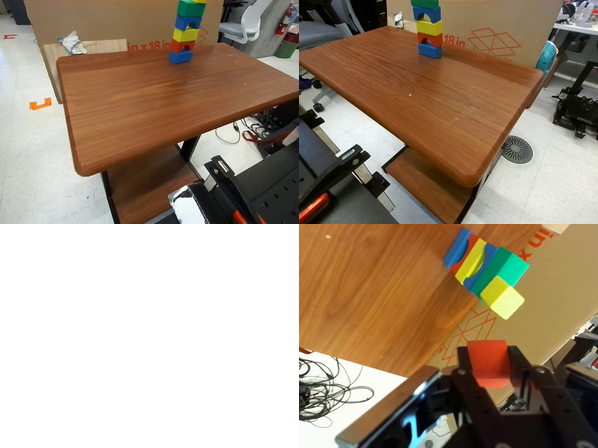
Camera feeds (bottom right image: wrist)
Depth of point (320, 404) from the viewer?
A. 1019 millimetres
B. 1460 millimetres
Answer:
B
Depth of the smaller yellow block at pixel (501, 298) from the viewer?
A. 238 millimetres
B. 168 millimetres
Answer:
A
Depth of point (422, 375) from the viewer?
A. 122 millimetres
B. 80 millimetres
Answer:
A
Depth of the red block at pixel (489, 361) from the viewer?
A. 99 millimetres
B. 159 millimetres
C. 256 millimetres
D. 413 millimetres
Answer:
B
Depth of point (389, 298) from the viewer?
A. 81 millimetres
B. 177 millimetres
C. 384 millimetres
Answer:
C
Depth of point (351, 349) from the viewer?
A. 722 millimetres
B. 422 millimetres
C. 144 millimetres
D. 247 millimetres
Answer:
B
